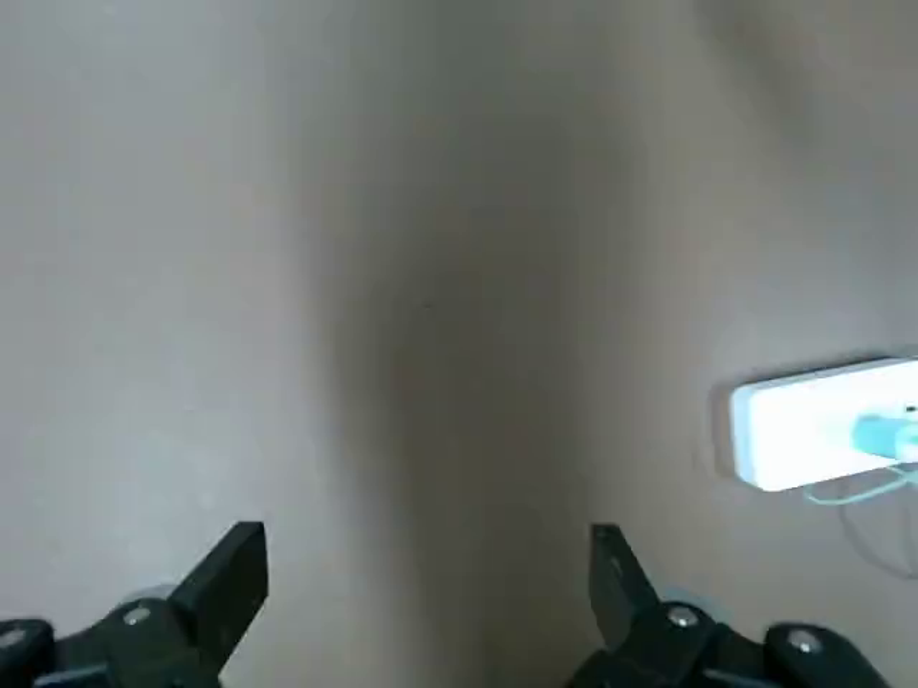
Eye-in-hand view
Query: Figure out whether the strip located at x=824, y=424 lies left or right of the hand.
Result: Right
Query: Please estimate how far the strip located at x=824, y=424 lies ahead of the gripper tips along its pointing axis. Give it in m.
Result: Around 0.308 meters
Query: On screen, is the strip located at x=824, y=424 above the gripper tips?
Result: Yes
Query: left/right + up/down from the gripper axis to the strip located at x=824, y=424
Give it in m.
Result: Right: 0.307 meters, then down: 0.049 meters
